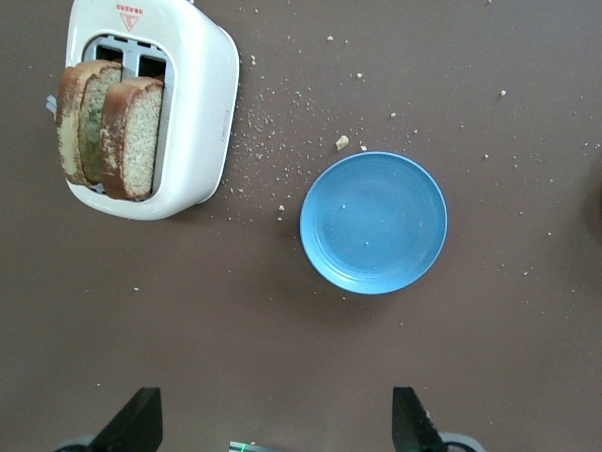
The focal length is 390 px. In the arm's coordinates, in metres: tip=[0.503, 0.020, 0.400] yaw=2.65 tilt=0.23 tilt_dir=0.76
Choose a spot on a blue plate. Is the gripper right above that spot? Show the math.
Blue plate: at (374, 222)
Spot straight below the gripper: (316, 205)
Error right in the image ≈ 0.081 m
Error up in the image ≈ -0.026 m
Image right, in the arm's axes = (cos(yaw), sin(yaw)) = (cos(2.65), sin(2.65)) = (-0.882, 0.472)
Image up, in the arm's axes = (-sin(yaw), cos(yaw)) = (-0.472, -0.882)
Move = error right × image right + error up × image up = 0.081 × (-0.882, 0.472) + (-0.026) × (-0.472, -0.882) = (-0.059, 0.061) m
New position = tip + move = (0.503, 0.020) + (-0.059, 0.061) = (0.444, 0.081) m
Length of the move = √((-0.059)² + 0.061²) = 0.085 m
Lined up (within 0.02 m)? 0.085 ≥ 0.02, so no
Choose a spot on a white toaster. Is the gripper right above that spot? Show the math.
White toaster: at (202, 100)
Spot straight below the gripper: (316, 205)
Error right in the image ≈ -0.106 m
Error up in the image ≈ 0.133 m
Image right, in the arm's axes = (cos(yaw), sin(yaw)) = (cos(2.65), sin(2.65)) = (-0.882, 0.472)
Image up, in the arm's axes = (-sin(yaw), cos(yaw)) = (-0.472, -0.882)
Move = error right × image right + error up × image up = -0.106 × (-0.882, 0.472) + 0.133 × (-0.472, -0.882) = (0.031, -0.167) m
New position = tip + move = (0.503, 0.020) + (0.031, -0.167) = (0.534, -0.147) m
Length of the move = √(0.031² + (-0.167)²) = 0.170 m
Lined up (within 0.02 m)? 0.170 ≥ 0.02, so no
